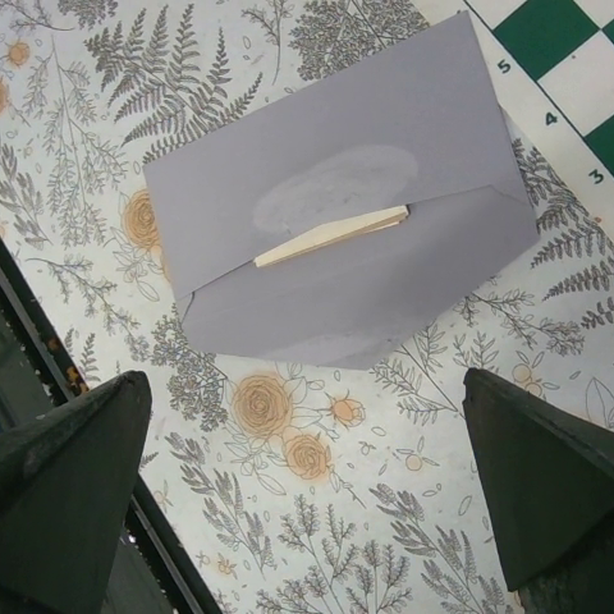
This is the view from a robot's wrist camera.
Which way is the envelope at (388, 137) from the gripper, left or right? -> Right.
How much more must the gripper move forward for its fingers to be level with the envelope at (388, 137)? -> About 0.192 m.
